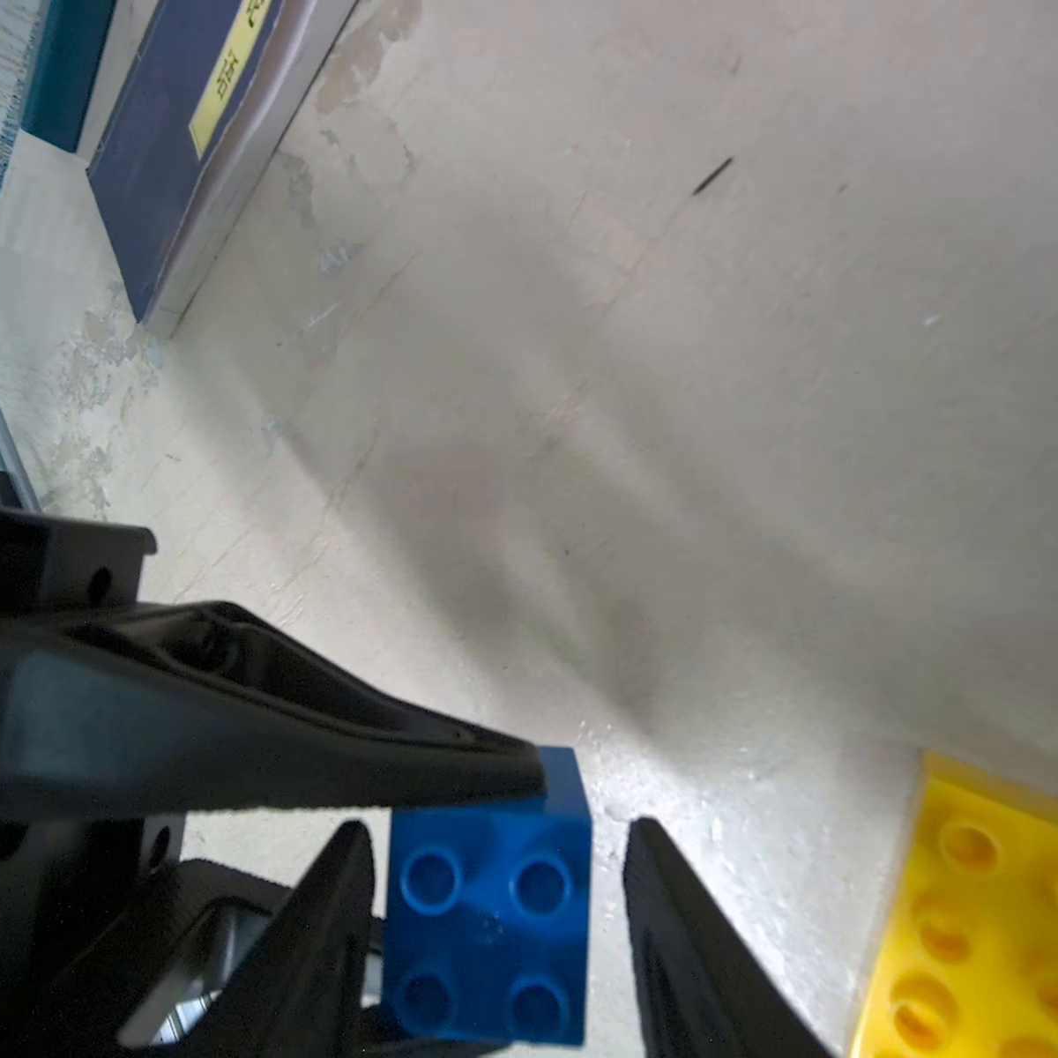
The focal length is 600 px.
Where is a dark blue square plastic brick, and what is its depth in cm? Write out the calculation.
Position in the image: (485, 915)
Endpoints: (387, 891), (590, 898)
Apparent span = sqrt((590 - 387)^2 + (898 - 891)^2) = 203 px
Physical span ≈ 3.2 cm
Depth = focal length * physical span / apparent span = 600 * 3.2 / 203 = 9.5 cm
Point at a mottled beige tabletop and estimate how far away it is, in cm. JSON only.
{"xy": [760, 412], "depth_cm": 14.6}
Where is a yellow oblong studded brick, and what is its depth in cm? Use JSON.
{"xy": [1008, 915], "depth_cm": 10.5}
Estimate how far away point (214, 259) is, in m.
0.280
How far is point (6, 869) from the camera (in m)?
0.084
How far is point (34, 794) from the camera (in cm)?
7.8
